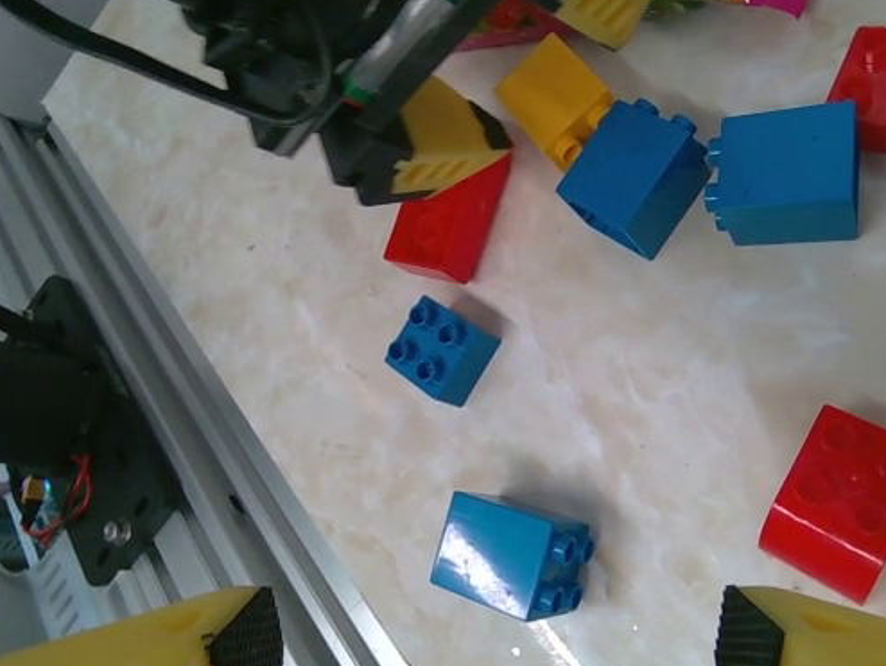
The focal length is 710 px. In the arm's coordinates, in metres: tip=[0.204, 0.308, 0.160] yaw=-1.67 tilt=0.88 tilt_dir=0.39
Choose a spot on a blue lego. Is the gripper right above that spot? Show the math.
Blue lego: at (510, 559)
Going straight down, the gripper lands at: (736, 595)
Error right in the picture ≈ -0.061 m
Error up in the picture ≈ 0.011 m
Picture right, in the arm's axes = (cos(yaw), sin(yaw)) = (cos(-1.67), sin(-1.67)) = (-0.099, -0.995)
Picture up, in the arm's axes = (-sin(yaw), cos(yaw)) = (0.995, -0.099)
Move = error right × picture right + error up × picture up = -0.061 × (-0.099, -0.995) + 0.011 × (0.995, -0.099) = (0.017, 0.060) m
Target = tip + move = (0.204, 0.308) + (0.017, 0.060) = (0.221, 0.368) m
Length of the move = √(0.017² + 0.060²) = 0.062 m
Lined up (within 0.02 m)? 0.062 ≥ 0.02, so no
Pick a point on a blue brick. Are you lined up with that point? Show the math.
Blue brick: at (443, 352)
Going straight down, the gripper lands at: (736, 595)
Error right in the picture ≈ -0.095 m
Error up in the picture ≈ 0.087 m
Picture right, in the arm's axes = (cos(yaw), sin(yaw)) = (cos(-1.67), sin(-1.67)) = (-0.099, -0.995)
Picture up, in the arm's axes = (-sin(yaw), cos(yaw)) = (0.995, -0.099)
Move = error right × picture right + error up × picture up = -0.095 × (-0.099, -0.995) + 0.087 × (0.995, -0.099) = (0.096, 0.086) m
Target = tip + move = (0.204, 0.308) + (0.096, 0.086) = (0.300, 0.394) m
Length of the move = √(0.096² + 0.086²) = 0.129 m
Lined up (within 0.02 m)? 0.129 ≥ 0.02, so no
